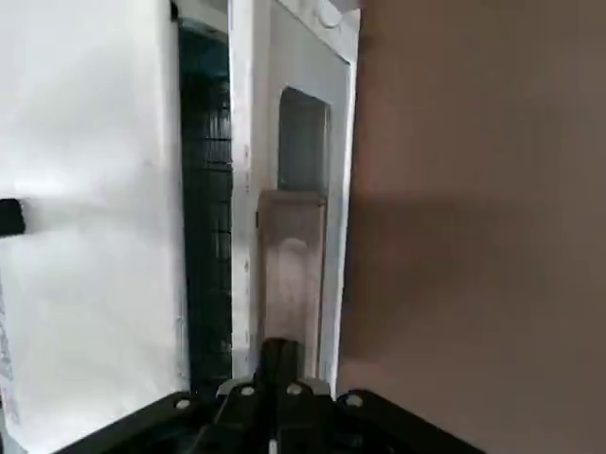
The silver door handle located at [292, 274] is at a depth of 15.9 cm.
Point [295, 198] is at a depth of 15.5 cm.
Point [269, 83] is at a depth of 15.6 cm.
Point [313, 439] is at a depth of 7.9 cm.
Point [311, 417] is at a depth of 9.0 cm.
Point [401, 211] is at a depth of 29.3 cm.
